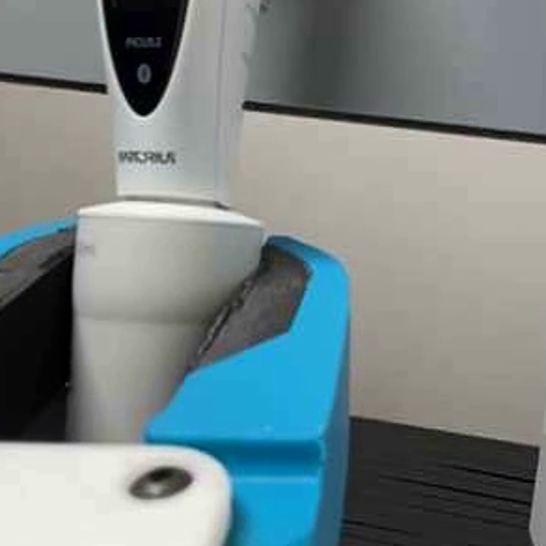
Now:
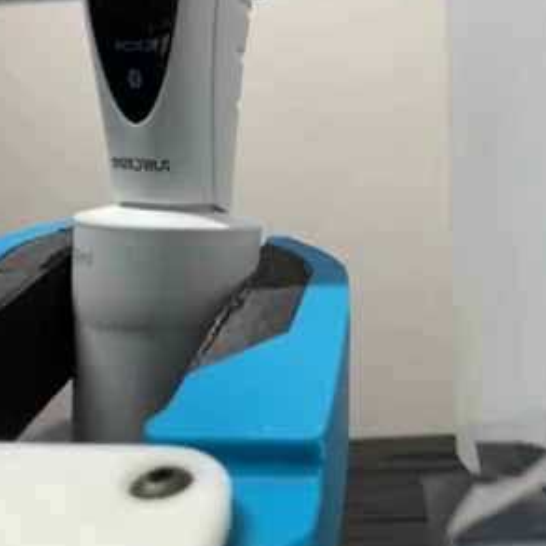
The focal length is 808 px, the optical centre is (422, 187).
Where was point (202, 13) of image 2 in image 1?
moved
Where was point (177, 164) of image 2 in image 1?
moved
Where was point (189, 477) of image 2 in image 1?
on the gripper
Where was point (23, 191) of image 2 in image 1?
hidden
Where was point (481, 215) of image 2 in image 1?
out of view
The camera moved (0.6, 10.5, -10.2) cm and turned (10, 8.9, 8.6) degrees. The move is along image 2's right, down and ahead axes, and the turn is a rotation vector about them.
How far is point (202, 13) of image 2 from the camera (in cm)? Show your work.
Same point in image 1: it moved, so can't triangulate
Estimated depth ~ 11.6 cm
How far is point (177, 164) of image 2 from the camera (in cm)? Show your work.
Same point in image 1: it moved, so can't triangulate
Estimated depth ~ 11.8 cm
